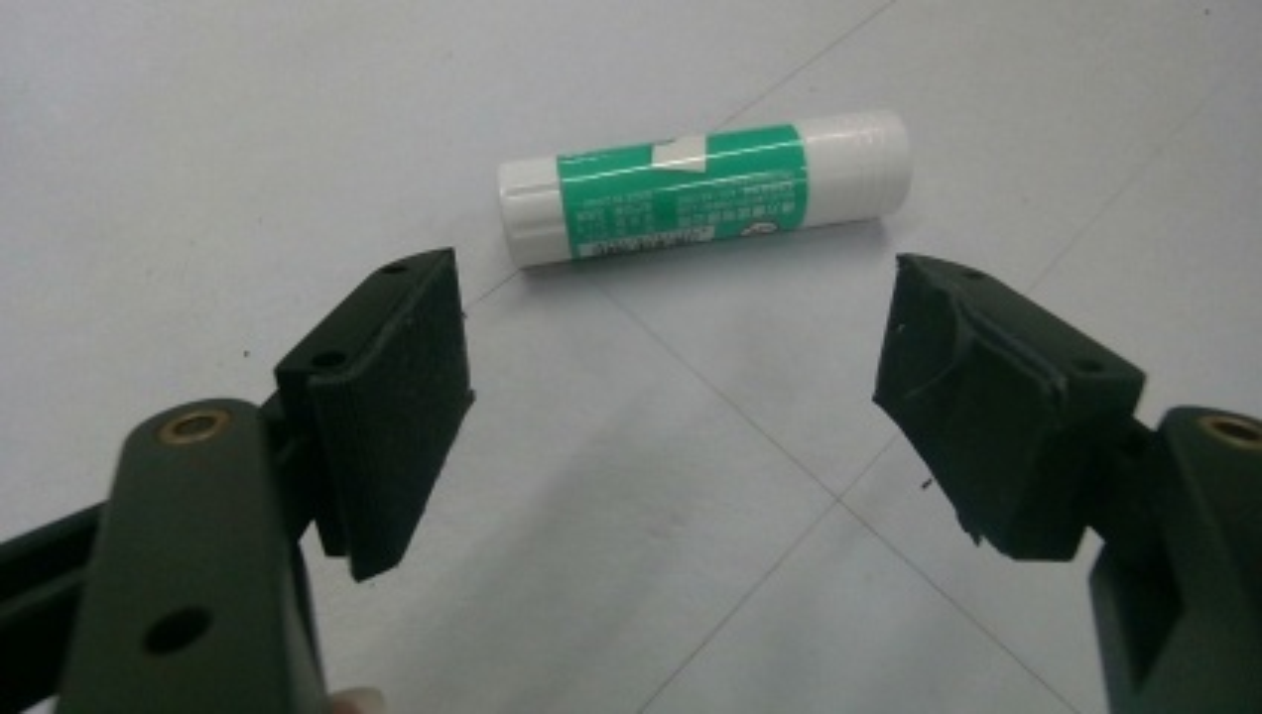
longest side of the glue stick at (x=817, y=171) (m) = 0.096
